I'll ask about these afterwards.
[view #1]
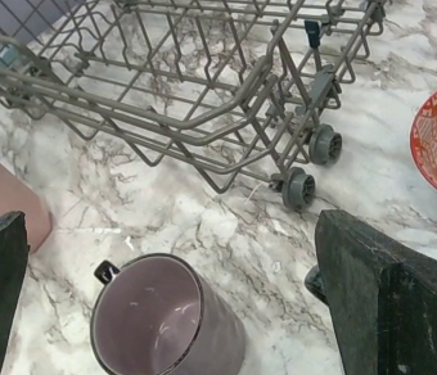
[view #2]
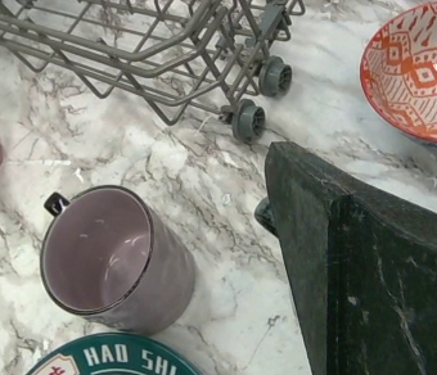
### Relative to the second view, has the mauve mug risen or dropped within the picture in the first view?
Dropped.

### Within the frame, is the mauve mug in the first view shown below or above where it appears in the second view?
Below.

